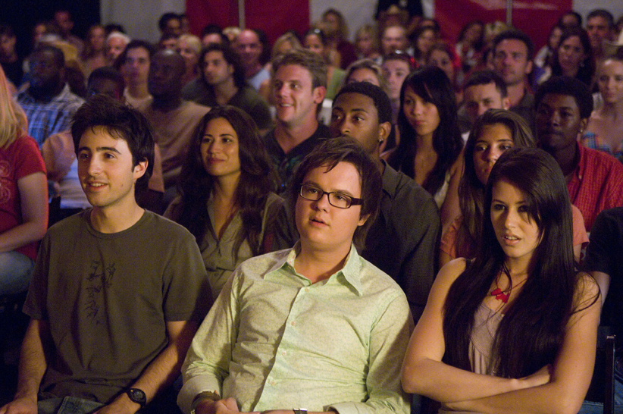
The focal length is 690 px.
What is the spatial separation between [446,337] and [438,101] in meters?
1.70

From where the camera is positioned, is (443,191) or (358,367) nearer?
(358,367)

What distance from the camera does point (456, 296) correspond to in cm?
180

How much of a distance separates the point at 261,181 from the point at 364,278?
3.41 ft

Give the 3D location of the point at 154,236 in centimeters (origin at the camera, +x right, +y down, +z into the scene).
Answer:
(-46, 9, 203)

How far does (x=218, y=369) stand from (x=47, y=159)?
2230 mm

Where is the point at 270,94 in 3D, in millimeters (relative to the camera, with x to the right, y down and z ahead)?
(-355, -968, 5944)

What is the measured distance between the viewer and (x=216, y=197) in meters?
2.79

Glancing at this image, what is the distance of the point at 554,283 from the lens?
67.9 inches

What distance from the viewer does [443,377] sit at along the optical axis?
1682 mm

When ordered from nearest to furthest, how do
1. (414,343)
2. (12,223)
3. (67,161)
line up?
(414,343) < (12,223) < (67,161)

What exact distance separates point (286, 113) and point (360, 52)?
3865 mm

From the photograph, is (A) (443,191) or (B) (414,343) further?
(A) (443,191)

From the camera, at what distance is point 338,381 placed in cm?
177

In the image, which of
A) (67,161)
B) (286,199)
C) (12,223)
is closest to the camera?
(286,199)

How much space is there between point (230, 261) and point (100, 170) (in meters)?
0.74

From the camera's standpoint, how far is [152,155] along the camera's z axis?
7.19 feet

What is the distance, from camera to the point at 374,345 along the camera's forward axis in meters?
1.76

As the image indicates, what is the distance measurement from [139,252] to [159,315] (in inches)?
7.6

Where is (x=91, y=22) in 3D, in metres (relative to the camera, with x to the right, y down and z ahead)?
(-2.75, -2.31, 8.63)

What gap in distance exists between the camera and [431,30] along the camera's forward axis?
6641 millimetres

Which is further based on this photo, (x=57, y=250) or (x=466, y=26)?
(x=466, y=26)

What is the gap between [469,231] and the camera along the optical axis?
2.32 meters
